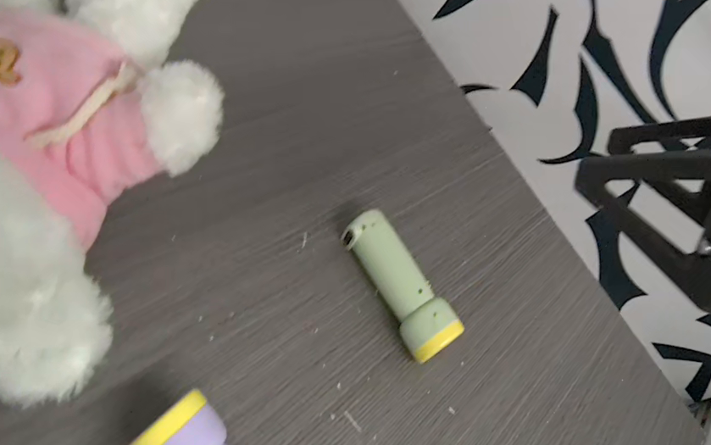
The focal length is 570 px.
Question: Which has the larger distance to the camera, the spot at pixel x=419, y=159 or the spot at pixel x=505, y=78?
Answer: The spot at pixel x=505, y=78

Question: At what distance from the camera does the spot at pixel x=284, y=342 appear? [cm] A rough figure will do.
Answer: 42 cm

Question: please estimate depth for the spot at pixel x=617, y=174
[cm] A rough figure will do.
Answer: 25 cm

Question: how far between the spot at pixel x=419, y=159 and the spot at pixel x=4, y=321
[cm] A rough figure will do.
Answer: 43 cm

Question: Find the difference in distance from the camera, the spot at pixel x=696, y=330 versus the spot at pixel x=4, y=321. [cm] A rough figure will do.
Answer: 42 cm

